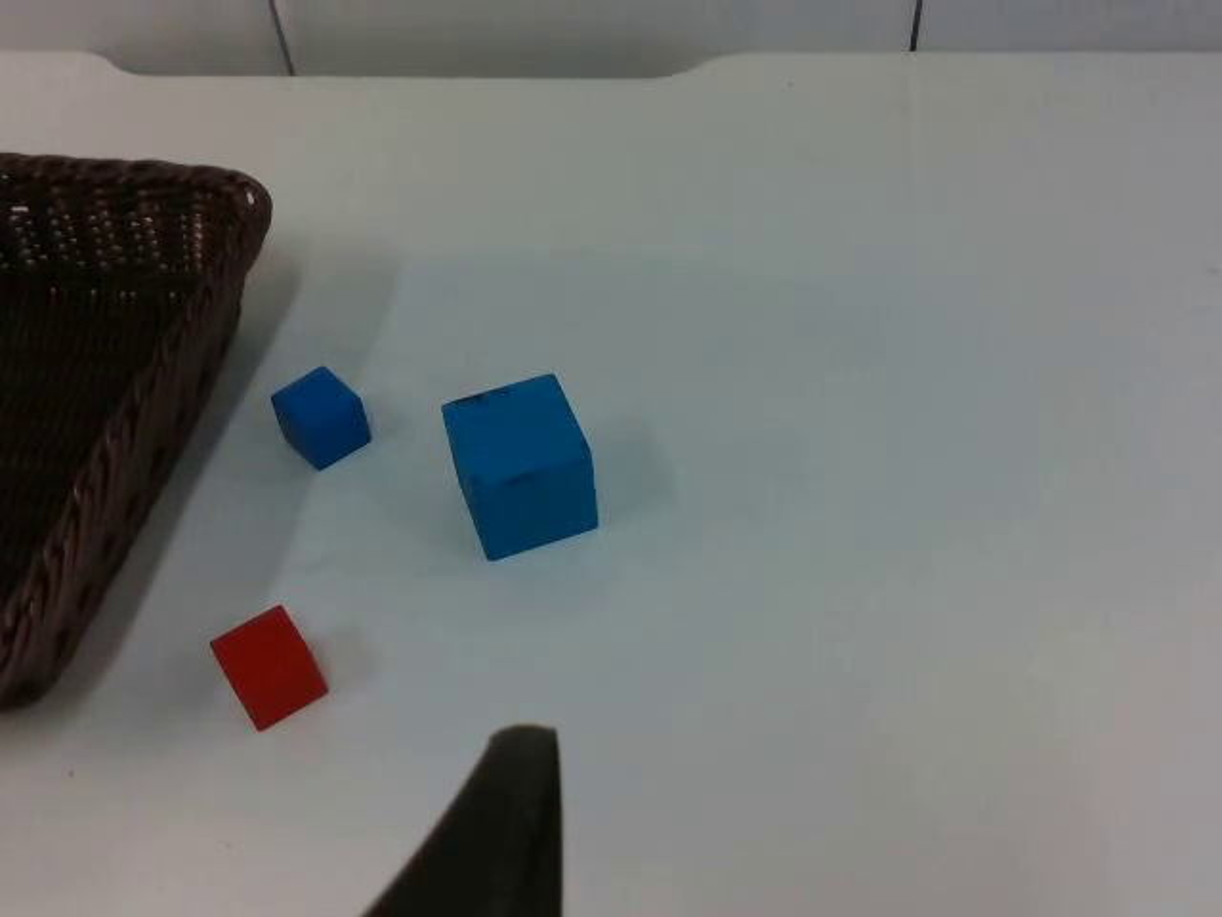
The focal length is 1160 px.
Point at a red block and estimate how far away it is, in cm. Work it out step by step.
Pixel: (270, 665)
Endpoints: (244, 623), (297, 712)
Size in the image = sqrt((297 - 244)**2 + (712 - 623)**2) = 104 px
Physical size ~ 3.9 cm
Depth = focal length * physical size / size in the image = 1160 * 3.9 / 104 = 43.5 cm
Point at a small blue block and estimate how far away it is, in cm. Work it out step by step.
Pixel: (319, 419)
Endpoints: (298, 378), (344, 455)
Size in the image = sqrt((344 - 298)**2 + (455 - 378)**2) = 90 px
Physical size ~ 4.0 cm
Depth = focal length * physical size / size in the image = 1160 * 4.0 / 90 = 51.6 cm
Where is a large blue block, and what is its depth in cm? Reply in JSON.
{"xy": [520, 465], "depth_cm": 45.4}
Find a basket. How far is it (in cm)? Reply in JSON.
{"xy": [115, 344], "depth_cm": 57.0}
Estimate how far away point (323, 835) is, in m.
0.414
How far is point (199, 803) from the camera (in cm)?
42.5
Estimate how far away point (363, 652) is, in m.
0.462
